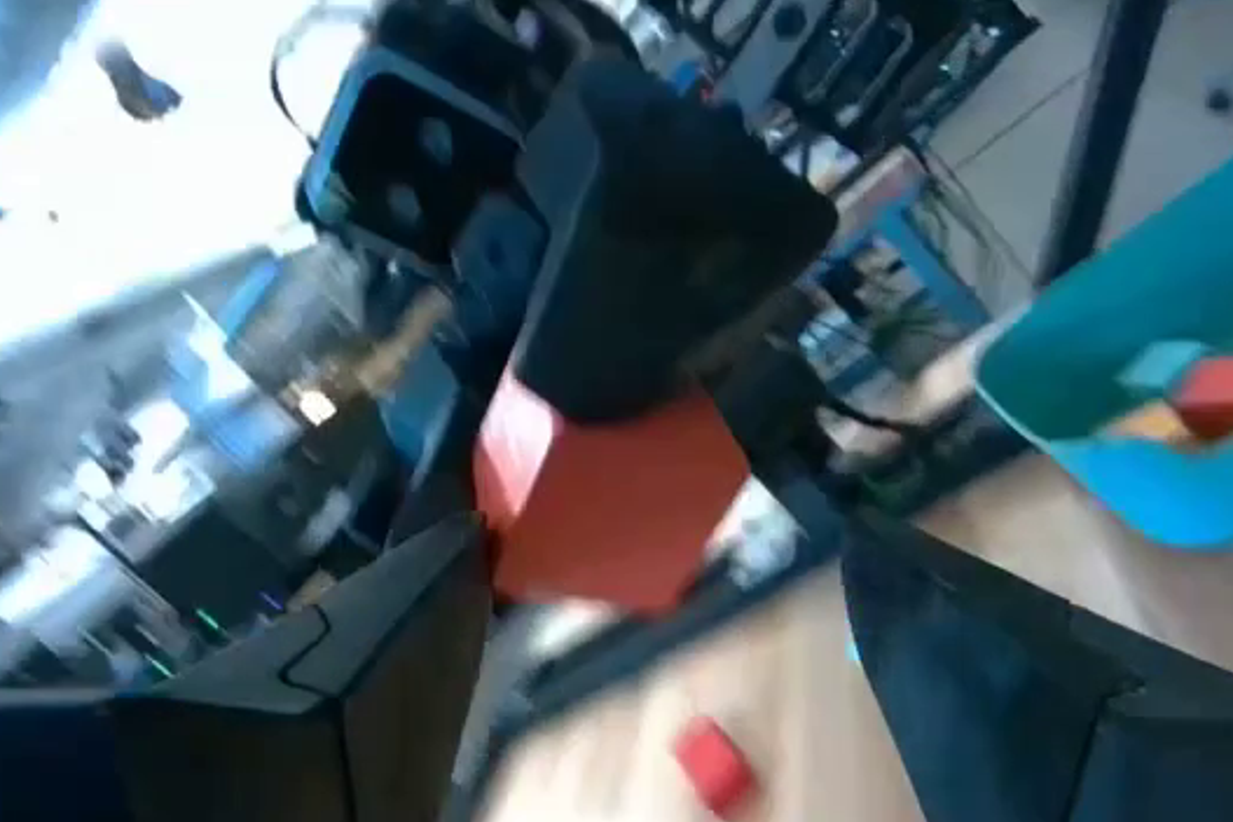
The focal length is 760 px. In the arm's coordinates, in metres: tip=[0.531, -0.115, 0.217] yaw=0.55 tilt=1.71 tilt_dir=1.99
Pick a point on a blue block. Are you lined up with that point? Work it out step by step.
Blue block: at (1159, 364)
Spot straight below the gripper: (676, 546)
Error right in the image ≈ 0.192 m
Error up in the image ≈ 0.262 m
Image right, in the arm's axes = (cos(yaw), sin(yaw)) = (cos(0.55), sin(0.55)) = (0.853, 0.523)
Image up, in the arm's axes = (-sin(yaw), cos(yaw)) = (-0.523, 0.853)
Move = error right * image right + error up * image up = 0.192 * (0.853, 0.523) + 0.262 * (-0.523, 0.853) = (0.027, 0.324) m
Target = tip + move = (0.531, -0.115) + (0.027, 0.324) = (0.558, 0.209) m
Length of the move = sqrt(0.027^2 + 0.324^2) = 0.325 m
Lined up (within 0.02 m)? 0.325 >= 0.02, so no
